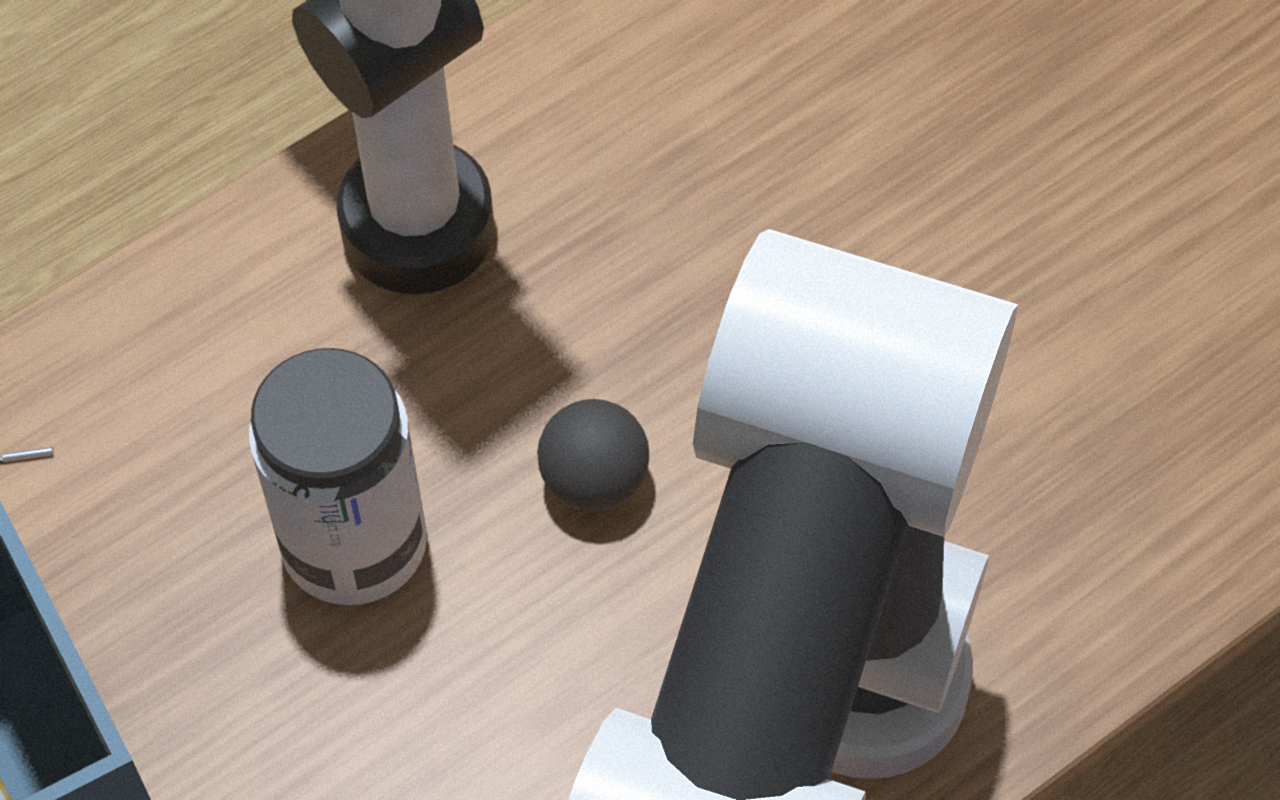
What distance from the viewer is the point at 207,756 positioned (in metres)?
1.362

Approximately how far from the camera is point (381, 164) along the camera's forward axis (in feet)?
4.615

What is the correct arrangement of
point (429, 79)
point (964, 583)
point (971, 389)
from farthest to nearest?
point (429, 79) > point (964, 583) > point (971, 389)

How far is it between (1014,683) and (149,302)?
19.54 inches

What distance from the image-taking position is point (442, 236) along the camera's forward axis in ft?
4.795

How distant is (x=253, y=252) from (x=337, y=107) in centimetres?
92.6

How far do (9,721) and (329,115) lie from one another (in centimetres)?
111.0

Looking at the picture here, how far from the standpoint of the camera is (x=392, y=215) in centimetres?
144.8

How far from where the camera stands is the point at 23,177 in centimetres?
237.5

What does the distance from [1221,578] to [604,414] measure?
0.321 m

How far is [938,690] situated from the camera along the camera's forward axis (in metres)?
1.260

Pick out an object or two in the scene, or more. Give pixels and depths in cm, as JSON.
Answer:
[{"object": "ball", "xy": [593, 455], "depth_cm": 137.9}]

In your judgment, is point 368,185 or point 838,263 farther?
point 368,185

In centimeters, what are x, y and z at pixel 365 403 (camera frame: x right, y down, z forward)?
(-12.7, 0.2, 129.2)

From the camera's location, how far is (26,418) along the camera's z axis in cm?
145.2

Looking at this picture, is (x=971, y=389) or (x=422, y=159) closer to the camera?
(x=971, y=389)

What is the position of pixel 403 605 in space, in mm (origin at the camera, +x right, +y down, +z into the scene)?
(-118, 103, 1400)

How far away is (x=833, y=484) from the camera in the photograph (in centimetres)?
84.7
